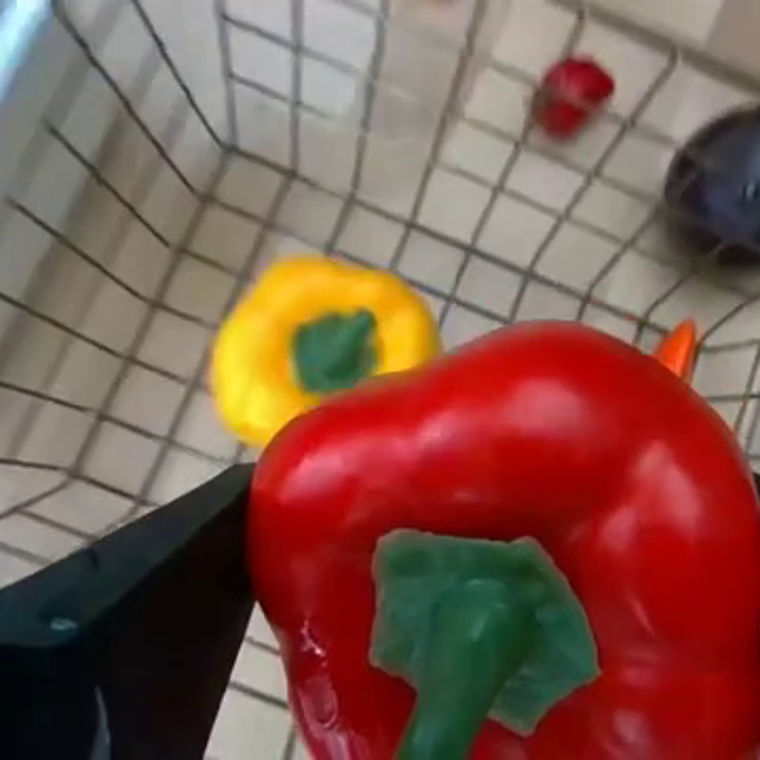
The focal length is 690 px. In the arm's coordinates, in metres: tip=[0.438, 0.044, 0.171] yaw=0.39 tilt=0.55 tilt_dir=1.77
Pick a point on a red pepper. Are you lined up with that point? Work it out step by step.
Red pepper: pixel (509, 526)
Where the gripper would land: (491, 506)
Offset right in the image: about -0.003 m
Offset up in the image: about -0.003 m
Image right, in the arm's axes = (cos(yaw), sin(yaw)) = (cos(0.39), sin(0.39)) = (0.925, 0.380)
Image up, in the arm's axes = (-sin(yaw), cos(yaw)) = (-0.380, 0.925)
Move = offset right * image right + offset up * image up = -0.003 * (0.925, 0.380) + (-0.003) * (-0.380, 0.925) = (-0.002, -0.004) m
Goal = tip + move = (0.438, 0.044) + (-0.002, -0.004) = (0.436, 0.040) m
Length of the move = sqrt((-0.002)^2 + (-0.004)^2) = 0.004 m
Lined up (within 0.02 m)? 0.004 < 0.02, so yes
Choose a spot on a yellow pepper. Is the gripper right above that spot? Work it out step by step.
Yellow pepper: pixel (321, 347)
Where the gripper would land: (491, 506)
Offset right in the image: about -0.032 m
Offset up in the image: about 0.050 m
Image right, in the arm's axes = (cos(yaw), sin(yaw)) = (cos(0.39), sin(0.39)) = (0.925, 0.380)
Image up, in the arm's axes = (-sin(yaw), cos(yaw)) = (-0.380, 0.925)
Move = offset right * image right + offset up * image up = -0.032 * (0.925, 0.380) + 0.050 * (-0.380, 0.925) = (-0.049, 0.034) m
Goal = tip + move = (0.438, 0.044) + (-0.049, 0.034) = (0.389, 0.078) m
Length of the move = sqrt((-0.049)^2 + 0.034^2) = 0.060 m
Lined up (within 0.02 m)? 0.060 >= 0.02, so no
